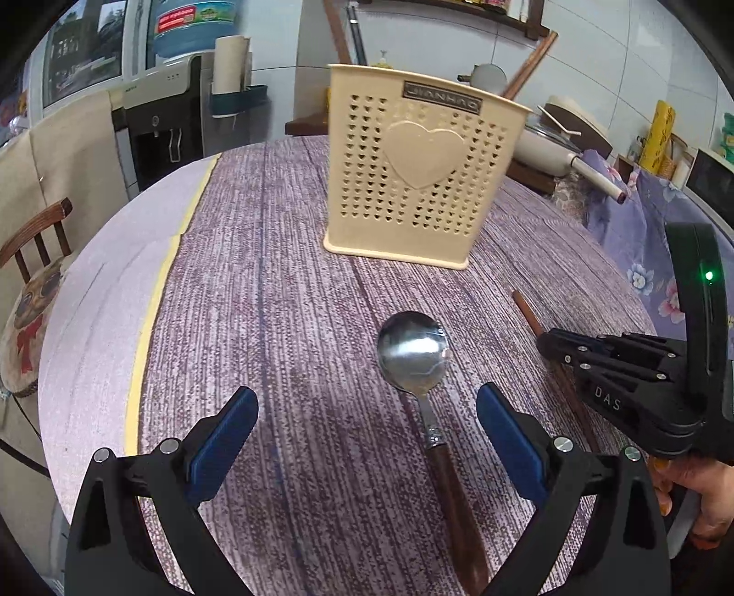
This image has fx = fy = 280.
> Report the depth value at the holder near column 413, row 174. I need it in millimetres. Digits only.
183
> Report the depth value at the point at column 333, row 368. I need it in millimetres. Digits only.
163
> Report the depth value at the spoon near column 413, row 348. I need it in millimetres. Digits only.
154
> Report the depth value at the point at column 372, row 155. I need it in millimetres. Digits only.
175
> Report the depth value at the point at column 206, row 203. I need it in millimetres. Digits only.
283
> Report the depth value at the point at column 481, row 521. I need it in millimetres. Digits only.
106
